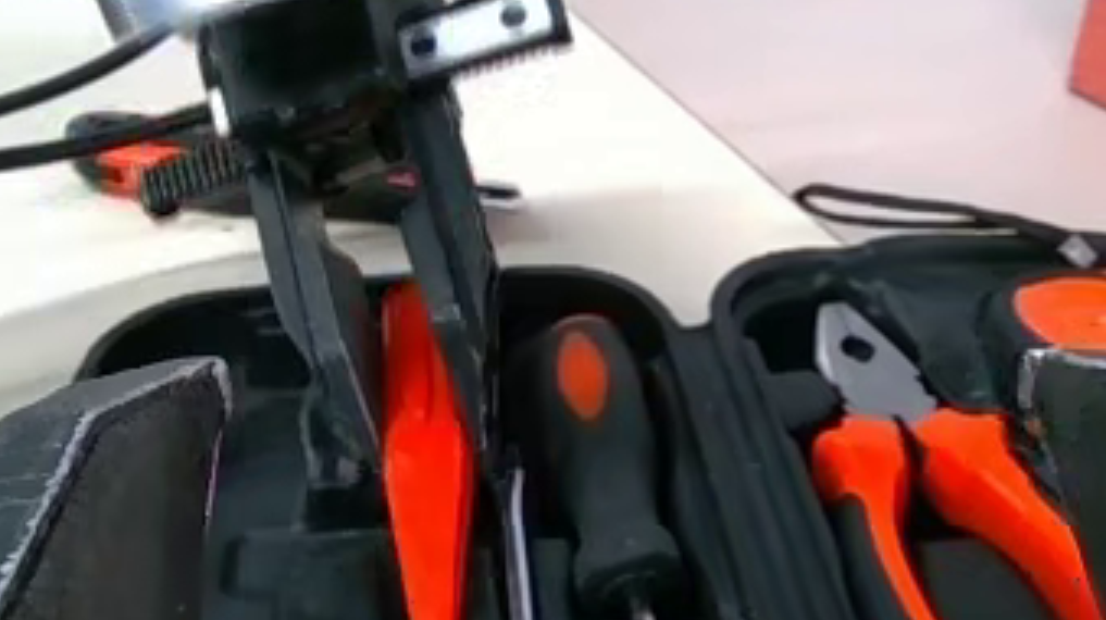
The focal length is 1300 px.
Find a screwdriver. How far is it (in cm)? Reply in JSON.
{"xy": [592, 393], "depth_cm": 28.9}
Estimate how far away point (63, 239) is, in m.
0.397
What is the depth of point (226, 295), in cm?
31.3
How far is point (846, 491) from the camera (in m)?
0.267
